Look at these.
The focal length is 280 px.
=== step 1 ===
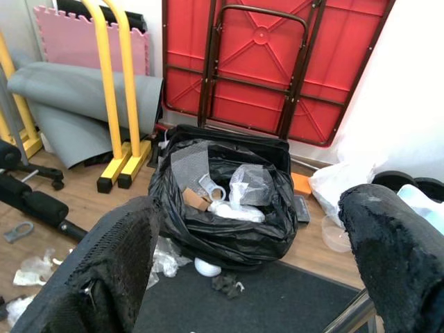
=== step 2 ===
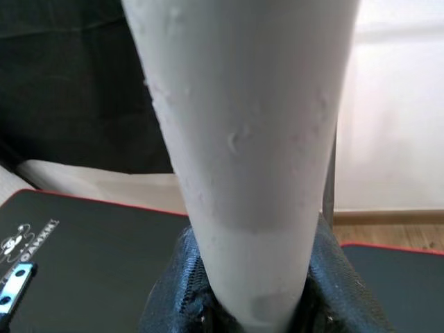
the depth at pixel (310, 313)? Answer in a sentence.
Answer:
That's 6.2 cm.
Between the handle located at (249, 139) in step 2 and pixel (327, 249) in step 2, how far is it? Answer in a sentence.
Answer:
I'd say 3.9 cm.
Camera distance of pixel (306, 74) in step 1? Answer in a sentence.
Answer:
That's 111.1 cm.
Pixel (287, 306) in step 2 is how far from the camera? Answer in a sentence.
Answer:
That's 6.2 cm.
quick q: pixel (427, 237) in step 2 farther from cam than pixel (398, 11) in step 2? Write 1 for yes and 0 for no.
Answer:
1
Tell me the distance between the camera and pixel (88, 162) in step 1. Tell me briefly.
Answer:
125.1 cm, roughly.
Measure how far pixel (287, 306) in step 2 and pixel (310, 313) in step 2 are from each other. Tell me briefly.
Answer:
Looks like 0.5 cm.
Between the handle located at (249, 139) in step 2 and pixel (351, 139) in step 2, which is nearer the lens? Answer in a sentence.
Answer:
The handle located at (249, 139) in step 2 is the nearer one.
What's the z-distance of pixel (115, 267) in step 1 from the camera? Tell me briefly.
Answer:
Roughly 6.7 cm from the viewpoint.
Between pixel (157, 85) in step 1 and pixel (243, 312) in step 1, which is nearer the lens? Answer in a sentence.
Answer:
Pixel (243, 312) in step 1 is in front.
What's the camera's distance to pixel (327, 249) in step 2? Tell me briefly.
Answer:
6.6 cm or so.
